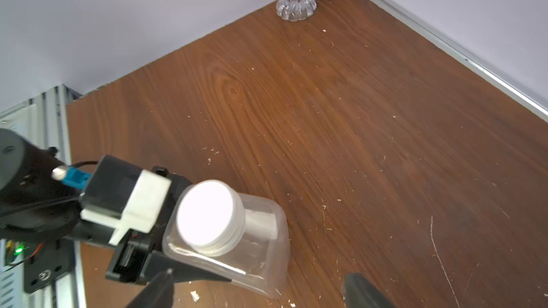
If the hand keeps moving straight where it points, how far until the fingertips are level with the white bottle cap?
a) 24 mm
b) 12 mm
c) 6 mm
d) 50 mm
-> d
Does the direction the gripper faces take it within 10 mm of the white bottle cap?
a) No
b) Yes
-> a
